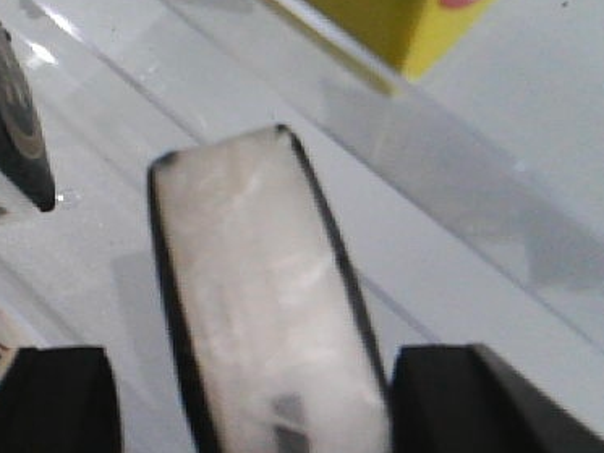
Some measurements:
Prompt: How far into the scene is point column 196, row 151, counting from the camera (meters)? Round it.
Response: That's 0.12 m.

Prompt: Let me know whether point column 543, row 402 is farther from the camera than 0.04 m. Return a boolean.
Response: true

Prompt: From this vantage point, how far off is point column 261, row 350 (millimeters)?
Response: Point column 261, row 350 sits about 106 mm away.

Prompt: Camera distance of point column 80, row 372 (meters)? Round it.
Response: Estimated at 0.11 m.

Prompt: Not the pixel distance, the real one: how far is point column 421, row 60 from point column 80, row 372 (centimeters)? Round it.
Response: Somewhere around 7 cm.

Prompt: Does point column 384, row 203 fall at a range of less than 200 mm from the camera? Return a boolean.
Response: false

